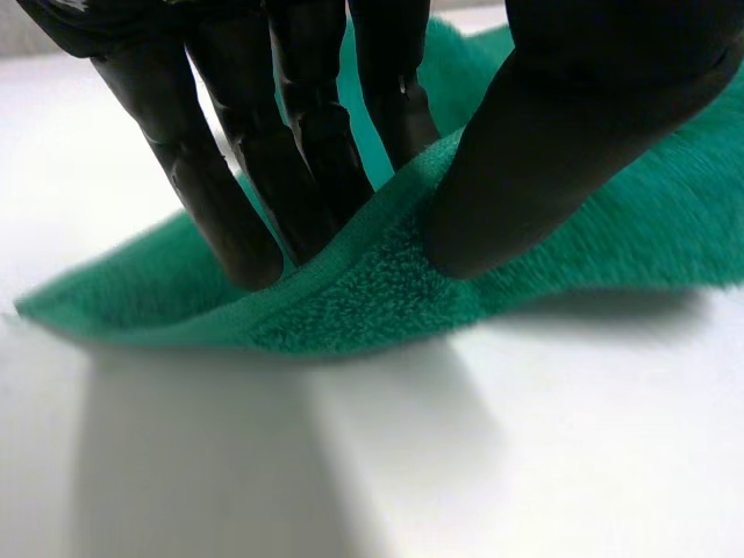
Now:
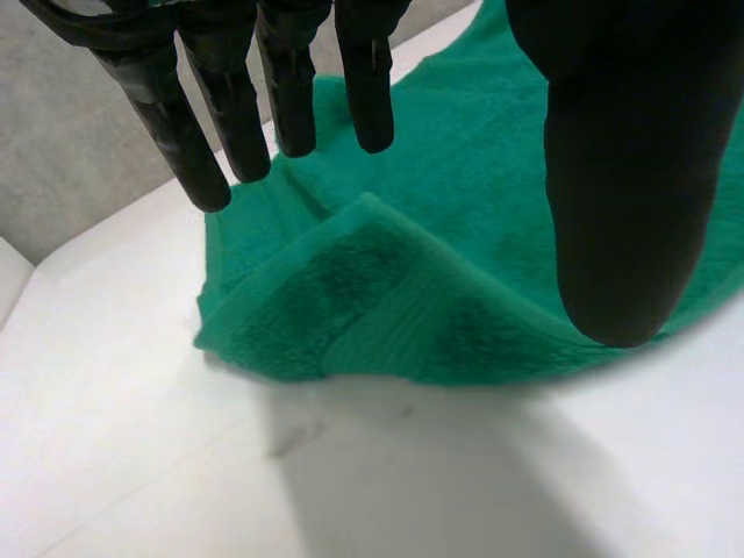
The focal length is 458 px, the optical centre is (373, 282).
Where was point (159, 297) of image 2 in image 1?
out of view
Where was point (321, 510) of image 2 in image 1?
out of view
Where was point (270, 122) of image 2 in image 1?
hidden
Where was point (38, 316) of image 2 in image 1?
out of view
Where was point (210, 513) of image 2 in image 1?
out of view
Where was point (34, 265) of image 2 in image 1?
out of view
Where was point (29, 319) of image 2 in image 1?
out of view
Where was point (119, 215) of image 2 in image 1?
out of view
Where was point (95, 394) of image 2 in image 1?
out of view
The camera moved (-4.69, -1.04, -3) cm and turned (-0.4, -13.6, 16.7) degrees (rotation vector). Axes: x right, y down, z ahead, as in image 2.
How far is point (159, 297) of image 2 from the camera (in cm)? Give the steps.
In image 1: out of view, so can't triangulate
Estimated depth ≈ 36.3 cm
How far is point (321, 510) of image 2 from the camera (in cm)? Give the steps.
In image 1: out of view, so can't triangulate
Estimated depth ≈ 16.5 cm
